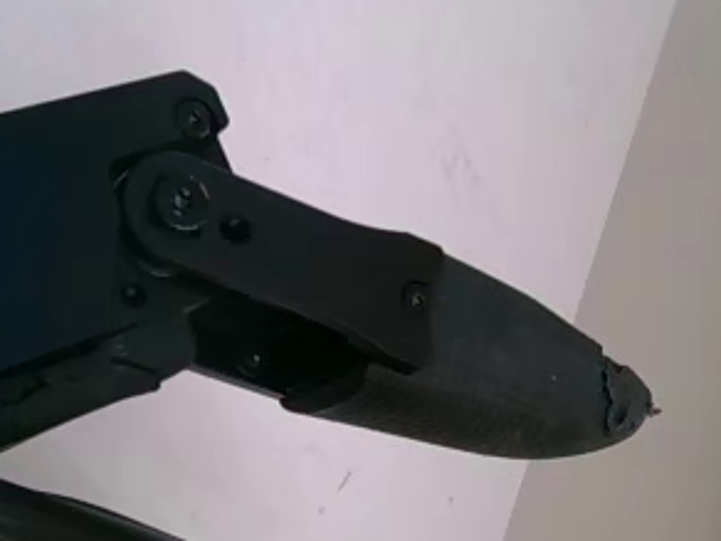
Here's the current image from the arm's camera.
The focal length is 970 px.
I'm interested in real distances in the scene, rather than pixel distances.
Compute the norm of the vector from the spot at (616,263) to the spot at (270,55). Around 0.351 metres.
Compute the norm of the vector from the spot at (307,280) to the spot at (598,75). Around 0.525 metres.
Compute the norm of the vector from the spot at (275,50) to the spot at (356,203). Around 0.077 metres.
How far back from the lens is the spot at (255,87)? Around 0.317 metres.
Give the depth of the spot at (270,55) relative to the camera. Around 0.323 metres.
What's the camera's distance to the spot at (598,75)? Around 0.585 metres.
Estimate the camera's range to the spot at (616,263). Around 0.615 metres.
